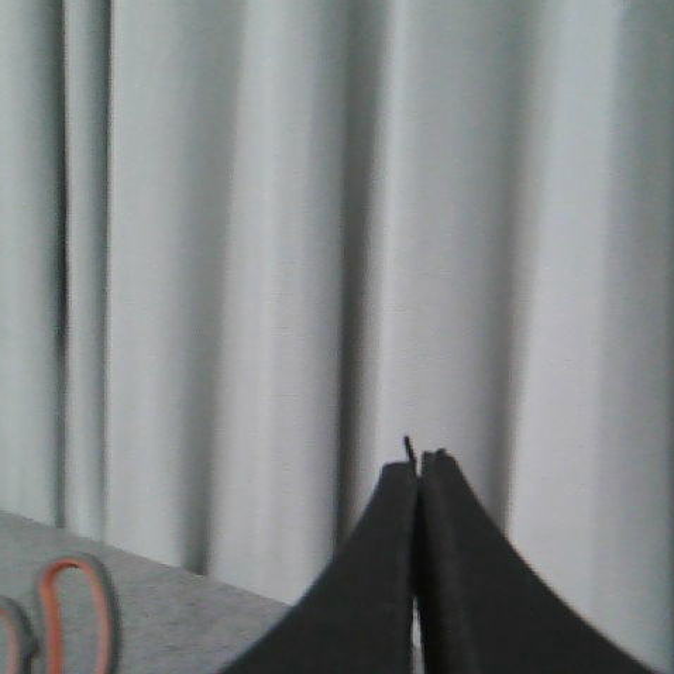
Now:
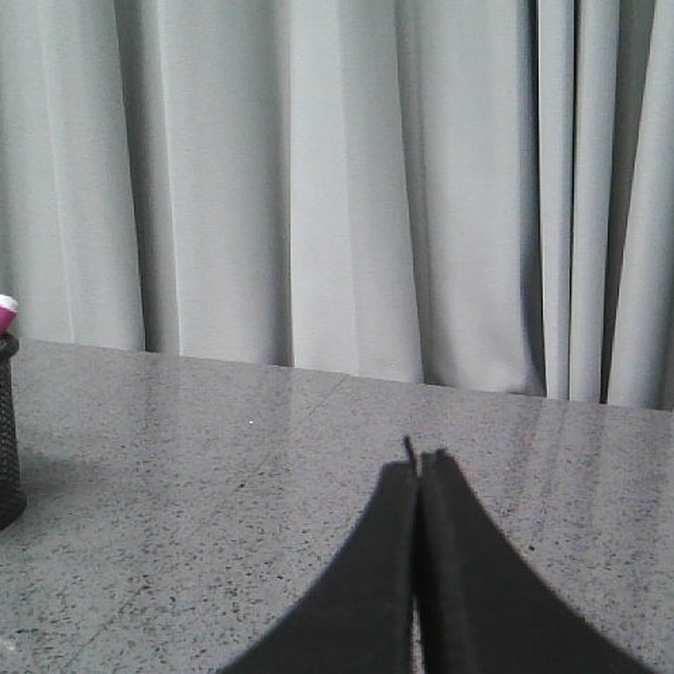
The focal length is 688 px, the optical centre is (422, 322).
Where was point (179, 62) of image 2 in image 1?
[403, 305]
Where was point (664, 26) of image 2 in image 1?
out of view
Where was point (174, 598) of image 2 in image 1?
out of view
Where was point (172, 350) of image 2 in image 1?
hidden
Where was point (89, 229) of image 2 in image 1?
[292, 474]
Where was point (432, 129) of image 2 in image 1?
out of view
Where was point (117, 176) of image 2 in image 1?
[326, 419]
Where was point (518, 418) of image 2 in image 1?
out of view
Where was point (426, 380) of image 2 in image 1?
out of view
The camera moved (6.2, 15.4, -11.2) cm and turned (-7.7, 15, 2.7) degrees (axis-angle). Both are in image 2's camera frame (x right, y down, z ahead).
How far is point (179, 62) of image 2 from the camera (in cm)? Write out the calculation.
In image 1: (403, 305)
Lens distortion: small
With the camera's turn undone = (403, 305) rotated by (7.7, -15, -2.7) degrees = (212, 214)
Parallax in y = 214 - 62 = 152 px
Pixels from centre = 214 - 322 = -108 px
Depth = (focal length · move down - pixels from centre · move ahead) / parallax = (688 · 15.4 - (-108) · (-11.2)) / 152 = (10595.2 - 1209.6) / 152 = 9385.6 / 152 = 61.7 cm
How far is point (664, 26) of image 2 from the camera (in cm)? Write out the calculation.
In image 1: out of view, so can't triangulate
Estimated depth ≈ 54.4 cm
